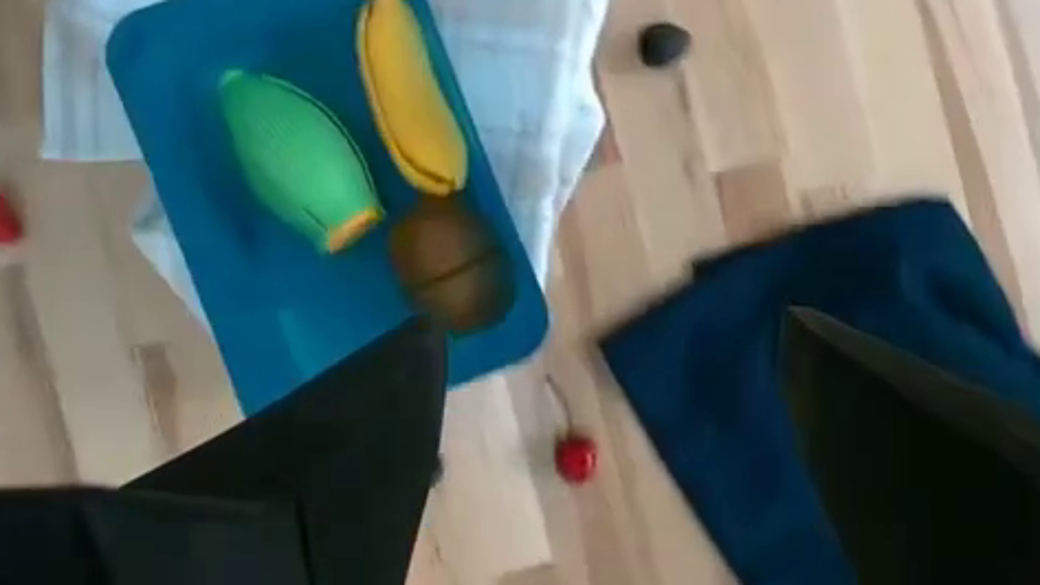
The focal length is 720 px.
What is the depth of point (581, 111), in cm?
35.7
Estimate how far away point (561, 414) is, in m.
0.373
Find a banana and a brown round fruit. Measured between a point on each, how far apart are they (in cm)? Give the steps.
Banana: pixel (416, 119), depth ≈ 31.5 cm
Brown round fruit: pixel (449, 262), depth ≈ 30.5 cm
Difference in the image plane ≈ 6.5 cm
Depth difference = 31.5 - 30.5 = 1.0 cm
Distance = √(difference in the image plane² + depth difference²) = √(6.5² + 1.0²) = 6.6 cm
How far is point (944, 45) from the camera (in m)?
0.391
